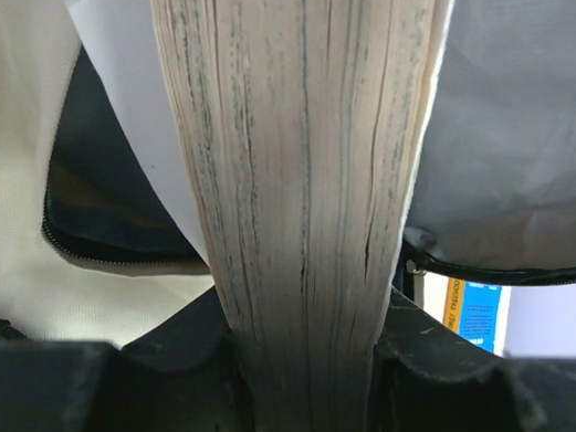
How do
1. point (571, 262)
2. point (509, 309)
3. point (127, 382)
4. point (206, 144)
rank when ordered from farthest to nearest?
point (509, 309)
point (571, 262)
point (206, 144)
point (127, 382)

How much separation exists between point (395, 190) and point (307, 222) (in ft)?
0.04

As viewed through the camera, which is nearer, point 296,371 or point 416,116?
point 416,116

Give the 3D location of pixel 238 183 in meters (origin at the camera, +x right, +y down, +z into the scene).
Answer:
(-0.007, -0.005, 0.067)

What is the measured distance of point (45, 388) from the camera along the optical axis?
0.108 feet

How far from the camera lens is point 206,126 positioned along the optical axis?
6.4 cm

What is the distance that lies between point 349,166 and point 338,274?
17mm

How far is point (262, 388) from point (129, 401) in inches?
1.74

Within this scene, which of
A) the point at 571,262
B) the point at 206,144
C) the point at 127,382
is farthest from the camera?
the point at 571,262

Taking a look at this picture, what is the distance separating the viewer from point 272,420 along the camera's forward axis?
0.291 ft

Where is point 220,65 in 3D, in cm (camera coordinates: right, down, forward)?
(-0.8, -1.9, 6.0)

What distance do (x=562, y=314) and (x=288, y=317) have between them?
2.869ft

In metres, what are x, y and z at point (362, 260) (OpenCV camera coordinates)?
(0.011, 0.006, 0.068)

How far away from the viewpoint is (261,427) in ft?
0.30

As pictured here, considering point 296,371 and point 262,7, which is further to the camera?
point 296,371

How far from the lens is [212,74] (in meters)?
0.06

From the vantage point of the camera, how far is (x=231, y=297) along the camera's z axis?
76 millimetres

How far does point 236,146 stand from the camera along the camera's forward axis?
0.212ft

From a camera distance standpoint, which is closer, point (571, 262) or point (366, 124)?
point (366, 124)

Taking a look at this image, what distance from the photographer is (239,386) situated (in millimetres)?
85

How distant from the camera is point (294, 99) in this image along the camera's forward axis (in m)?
0.06

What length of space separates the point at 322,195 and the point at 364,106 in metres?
0.01
